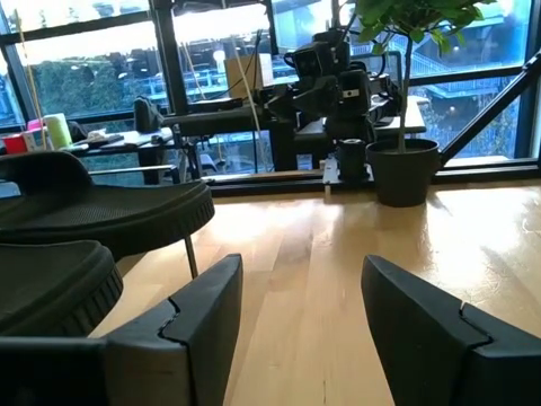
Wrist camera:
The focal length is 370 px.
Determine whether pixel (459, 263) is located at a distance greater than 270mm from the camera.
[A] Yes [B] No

[A] Yes

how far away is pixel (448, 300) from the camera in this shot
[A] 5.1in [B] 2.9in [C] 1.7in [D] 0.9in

[B] 2.9in

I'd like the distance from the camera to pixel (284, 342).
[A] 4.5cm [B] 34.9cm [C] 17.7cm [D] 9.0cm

[B] 34.9cm

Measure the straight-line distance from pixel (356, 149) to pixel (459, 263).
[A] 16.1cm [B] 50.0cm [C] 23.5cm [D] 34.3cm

[D] 34.3cm

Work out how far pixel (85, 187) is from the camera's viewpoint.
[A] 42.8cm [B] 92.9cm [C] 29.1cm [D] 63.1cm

[C] 29.1cm

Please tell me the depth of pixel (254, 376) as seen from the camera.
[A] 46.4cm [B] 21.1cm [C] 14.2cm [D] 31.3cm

[D] 31.3cm

